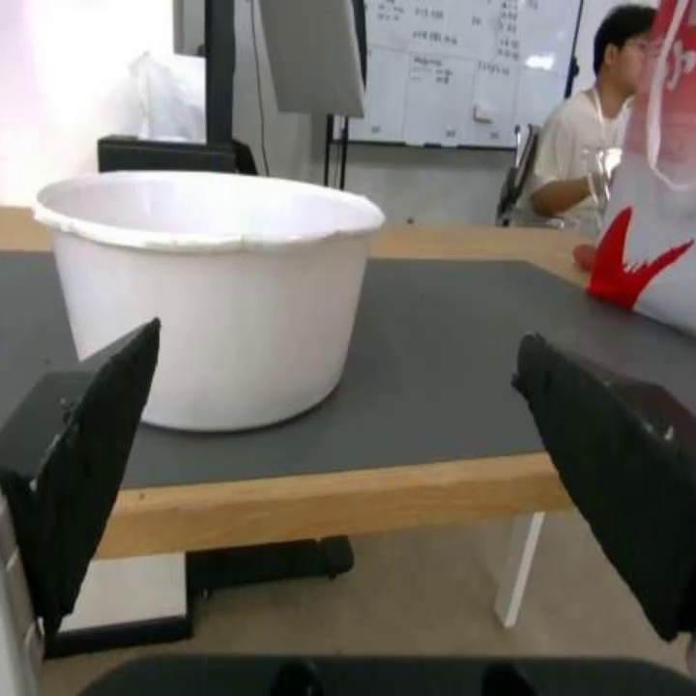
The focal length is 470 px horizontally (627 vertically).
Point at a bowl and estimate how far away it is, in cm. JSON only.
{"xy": [215, 310], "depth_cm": 26.1}
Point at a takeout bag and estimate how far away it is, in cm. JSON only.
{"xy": [688, 194], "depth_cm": 45.6}
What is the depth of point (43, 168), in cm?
79.1
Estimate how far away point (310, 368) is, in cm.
30.5
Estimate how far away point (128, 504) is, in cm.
23.8
